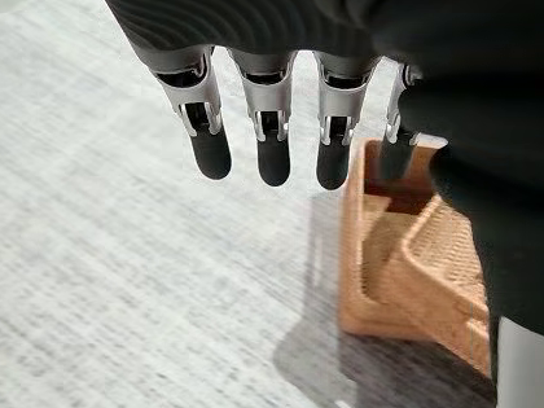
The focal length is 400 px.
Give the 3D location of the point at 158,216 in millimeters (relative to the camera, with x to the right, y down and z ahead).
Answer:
(-180, 23, 658)

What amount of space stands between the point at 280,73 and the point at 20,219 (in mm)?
650

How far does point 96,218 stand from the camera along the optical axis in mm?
654

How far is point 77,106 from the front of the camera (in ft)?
2.577

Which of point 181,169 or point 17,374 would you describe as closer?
point 17,374

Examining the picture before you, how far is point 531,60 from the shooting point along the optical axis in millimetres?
48

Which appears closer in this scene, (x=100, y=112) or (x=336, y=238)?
(x=336, y=238)

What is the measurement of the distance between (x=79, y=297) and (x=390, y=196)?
0.511 meters

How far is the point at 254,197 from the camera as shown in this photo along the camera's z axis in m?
0.682

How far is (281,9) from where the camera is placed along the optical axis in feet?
0.264

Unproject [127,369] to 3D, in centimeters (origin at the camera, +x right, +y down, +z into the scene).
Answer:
(-19.3, 22.3, 52.2)

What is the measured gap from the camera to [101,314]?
0.565 m

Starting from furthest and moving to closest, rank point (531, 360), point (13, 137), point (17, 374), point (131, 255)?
1. point (13, 137)
2. point (131, 255)
3. point (17, 374)
4. point (531, 360)

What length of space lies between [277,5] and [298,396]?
1.693ft

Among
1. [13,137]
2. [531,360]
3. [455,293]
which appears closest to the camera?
[531,360]

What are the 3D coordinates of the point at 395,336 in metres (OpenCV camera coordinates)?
(0.162, 0.171, 0.490)

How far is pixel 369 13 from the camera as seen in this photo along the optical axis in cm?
6.2

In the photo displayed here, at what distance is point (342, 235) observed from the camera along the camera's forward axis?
2.076 feet

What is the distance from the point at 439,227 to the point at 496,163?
494mm

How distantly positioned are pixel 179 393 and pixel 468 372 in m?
0.400

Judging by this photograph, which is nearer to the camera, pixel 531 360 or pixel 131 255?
pixel 531 360

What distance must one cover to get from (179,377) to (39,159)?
1.470 ft

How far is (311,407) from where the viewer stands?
495mm
